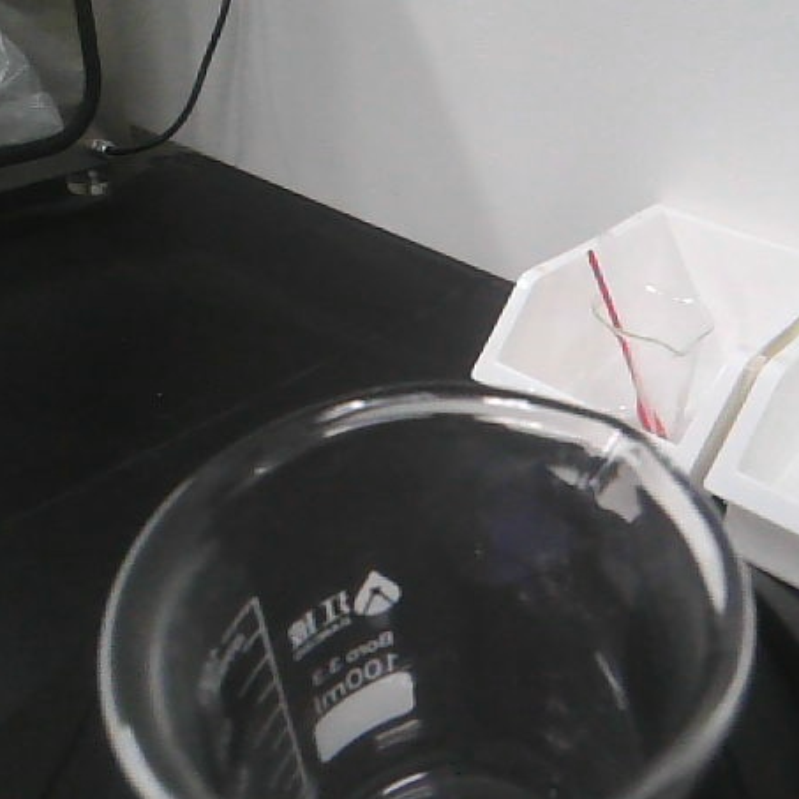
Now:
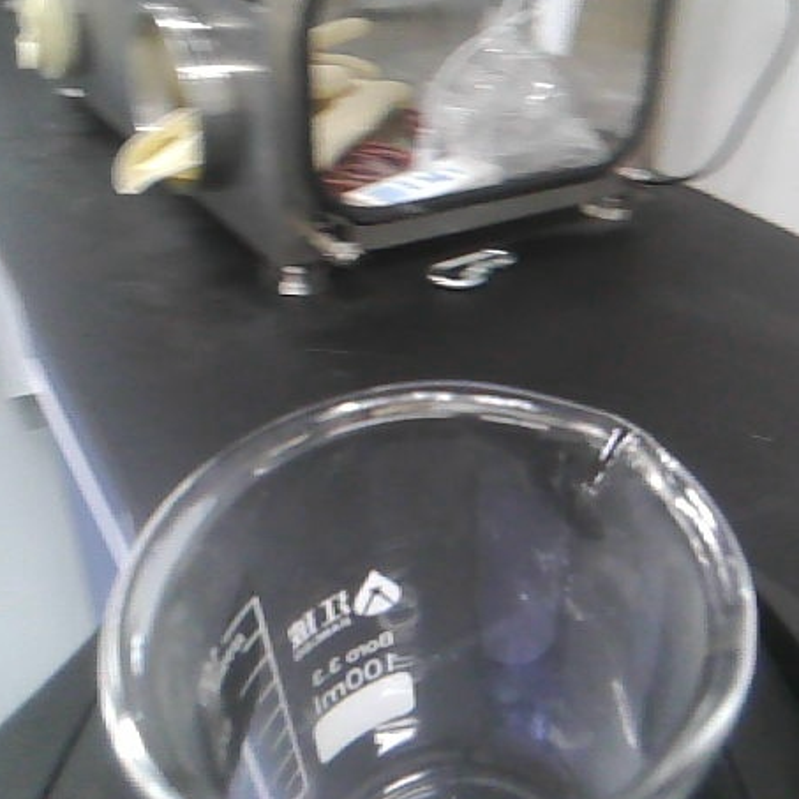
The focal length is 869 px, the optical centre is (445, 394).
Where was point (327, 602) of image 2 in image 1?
moved
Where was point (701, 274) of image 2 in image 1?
[171, 240]
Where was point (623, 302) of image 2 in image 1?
[71, 279]
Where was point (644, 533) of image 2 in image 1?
moved
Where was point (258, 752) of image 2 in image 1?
moved
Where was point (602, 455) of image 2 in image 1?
moved
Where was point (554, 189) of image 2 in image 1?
[4, 169]
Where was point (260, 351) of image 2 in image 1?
out of view
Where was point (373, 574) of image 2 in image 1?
moved
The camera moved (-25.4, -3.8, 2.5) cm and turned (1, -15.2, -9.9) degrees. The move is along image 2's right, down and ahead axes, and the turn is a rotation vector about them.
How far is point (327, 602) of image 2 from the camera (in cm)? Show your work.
In image 1: it moved, so can't triangulate
Depth by eye ~ 10.8 cm
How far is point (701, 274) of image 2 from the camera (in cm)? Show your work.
In image 1: (171, 240)
Lens distortion: small
Corrected for the turn = (171, 240) rotated by (-1, 15.2, 9.9) degrees = (437, 238)
Disparity in x = 437 - 701 = -264 px
Pixels from centre = 437 - 445 = -8 px
Depth = (focal length * move right - pixels from centre * move ahead) / disparity = (869 * (-25.4) - (-8) * 2.5) / (-264) = (-22072.6 - (-20)) / (-264) = -22052.6 / (-264) = 83.5 cm
